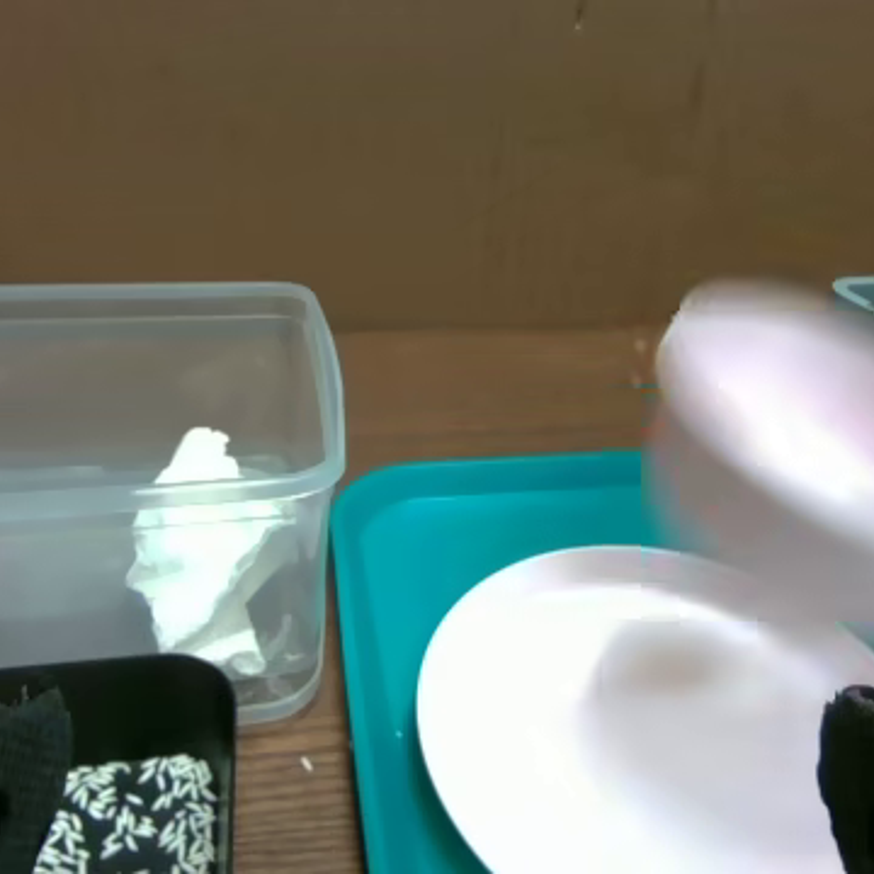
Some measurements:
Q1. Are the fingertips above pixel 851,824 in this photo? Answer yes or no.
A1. Yes

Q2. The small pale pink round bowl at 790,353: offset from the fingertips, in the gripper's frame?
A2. 121 mm to the right / 23 mm down / 194 mm forward

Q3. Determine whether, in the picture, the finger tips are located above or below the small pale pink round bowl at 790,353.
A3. Below

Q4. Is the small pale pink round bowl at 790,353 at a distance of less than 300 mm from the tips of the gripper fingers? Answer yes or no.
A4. Yes

